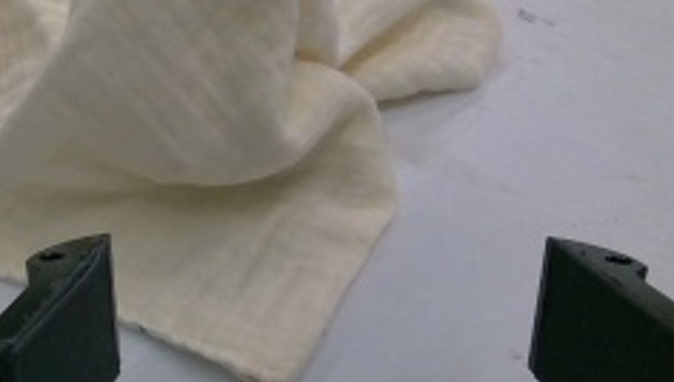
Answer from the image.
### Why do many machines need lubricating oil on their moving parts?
Oil reduces friction and wear between the parts as they move.

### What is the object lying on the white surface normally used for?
It is normally used for wiping, drying or covering things.

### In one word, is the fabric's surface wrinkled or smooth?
Wrinkled

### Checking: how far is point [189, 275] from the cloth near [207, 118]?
Looks like 4.7 centimeters.

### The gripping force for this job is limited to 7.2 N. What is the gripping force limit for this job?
7.2 N

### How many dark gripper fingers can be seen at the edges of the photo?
Two fingers

